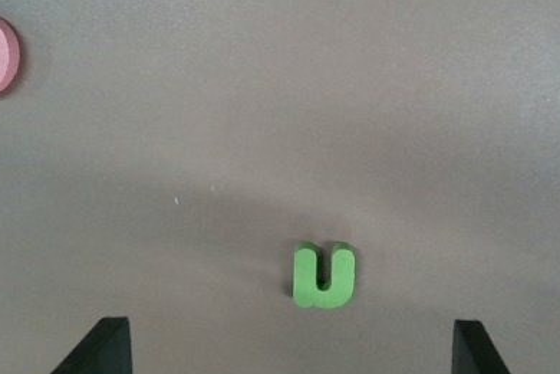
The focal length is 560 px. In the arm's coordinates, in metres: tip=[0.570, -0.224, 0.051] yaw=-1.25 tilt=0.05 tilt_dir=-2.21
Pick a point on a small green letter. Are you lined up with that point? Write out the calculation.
Small green letter: pixel (310, 292)
Going straight down, the gripper lands at: (295, 286)
Gap right in the image: about 0.006 m
Gap up in the image: about -0.003 m
Image right, in the arm's axes = (cos(yaw), sin(yaw)) = (cos(-1.25), sin(-1.25)) = (0.315, -0.949)
Image up, in the arm's axes = (-sin(yaw), cos(yaw)) = (0.949, 0.315)
Move = gap right * image right + gap up * image up = 0.006 * (0.315, -0.949) + (-0.003) * (0.949, 0.315) = (-0.001, -0.007) m
New position = tip + move = (0.570, -0.224) + (-0.001, -0.007) = (0.569, -0.231) m
Length of the move = sqrt((-0.001)^2 + (-0.007)^2) = 0.007 m
Lined up (within 0.02 m)? 0.007 < 0.02, so yes
